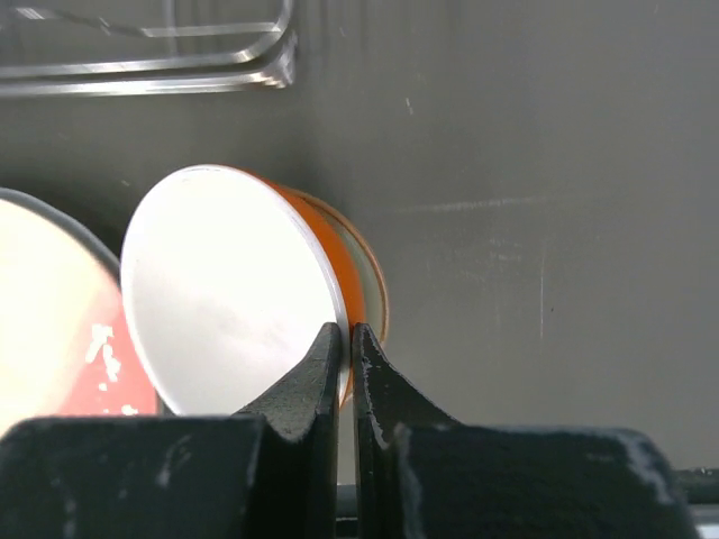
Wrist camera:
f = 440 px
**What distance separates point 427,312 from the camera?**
~271 millimetres

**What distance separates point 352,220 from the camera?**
~264 millimetres

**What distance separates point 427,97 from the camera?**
~249 millimetres

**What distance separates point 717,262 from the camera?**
~256 millimetres

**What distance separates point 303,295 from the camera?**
~178 millimetres

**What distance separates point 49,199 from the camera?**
~272 millimetres

